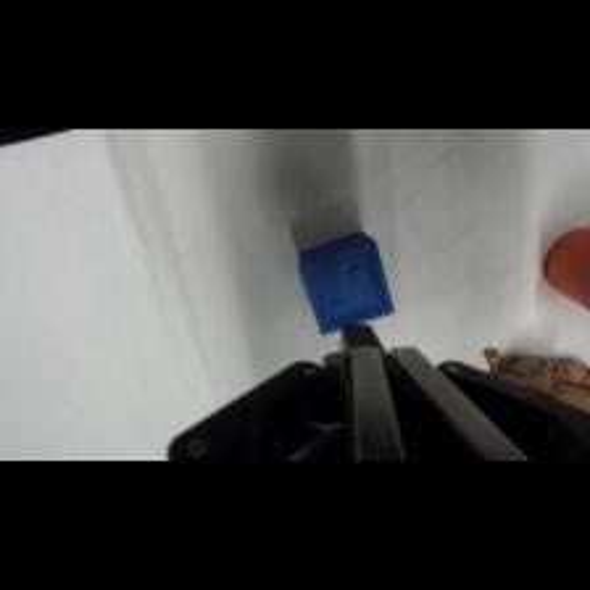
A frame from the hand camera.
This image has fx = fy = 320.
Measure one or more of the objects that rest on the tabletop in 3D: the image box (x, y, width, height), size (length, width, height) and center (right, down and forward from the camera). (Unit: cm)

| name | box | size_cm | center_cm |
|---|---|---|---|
| blue cube | [300, 232, 95, 103] | [5.9, 5.6, 5.1] | [3.6, -1.3, 24.7] |

